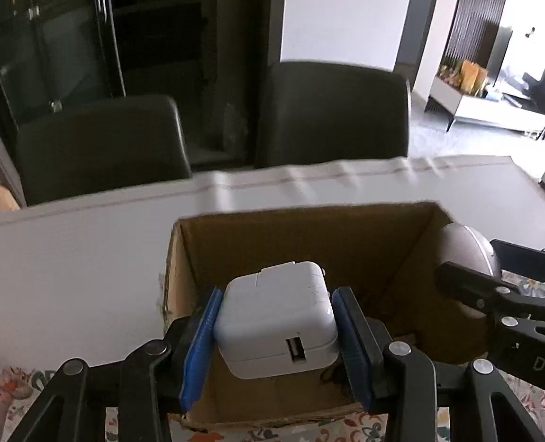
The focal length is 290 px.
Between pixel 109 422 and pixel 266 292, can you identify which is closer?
pixel 266 292

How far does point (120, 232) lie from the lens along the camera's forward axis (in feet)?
1.27

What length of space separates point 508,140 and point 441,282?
331.8 cm

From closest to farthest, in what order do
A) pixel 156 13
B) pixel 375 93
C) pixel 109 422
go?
pixel 109 422, pixel 375 93, pixel 156 13

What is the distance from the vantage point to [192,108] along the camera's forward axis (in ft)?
6.57

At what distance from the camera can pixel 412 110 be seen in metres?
2.35

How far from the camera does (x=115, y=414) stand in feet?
0.72

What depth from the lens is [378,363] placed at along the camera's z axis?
71mm

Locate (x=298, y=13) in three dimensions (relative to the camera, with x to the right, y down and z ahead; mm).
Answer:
(104, -850, 968)

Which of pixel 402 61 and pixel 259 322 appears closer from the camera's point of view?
pixel 259 322

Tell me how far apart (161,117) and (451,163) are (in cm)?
59.3

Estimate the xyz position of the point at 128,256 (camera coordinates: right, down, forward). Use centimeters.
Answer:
(-19.6, 4.8, 36.2)

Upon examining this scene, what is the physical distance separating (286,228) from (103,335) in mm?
255

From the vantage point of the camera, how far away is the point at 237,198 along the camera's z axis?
44.1 centimetres

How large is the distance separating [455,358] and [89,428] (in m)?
0.28

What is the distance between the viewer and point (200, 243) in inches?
9.24

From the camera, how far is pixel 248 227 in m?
0.23

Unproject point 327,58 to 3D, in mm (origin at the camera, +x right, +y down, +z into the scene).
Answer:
(249, -740, 1163)

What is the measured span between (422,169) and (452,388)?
0.55m

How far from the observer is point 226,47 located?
1.21 metres

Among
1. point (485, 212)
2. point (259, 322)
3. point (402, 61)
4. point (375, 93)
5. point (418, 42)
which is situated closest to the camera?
point (259, 322)

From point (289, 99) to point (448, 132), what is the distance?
2219 millimetres

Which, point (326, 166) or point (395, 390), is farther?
point (326, 166)
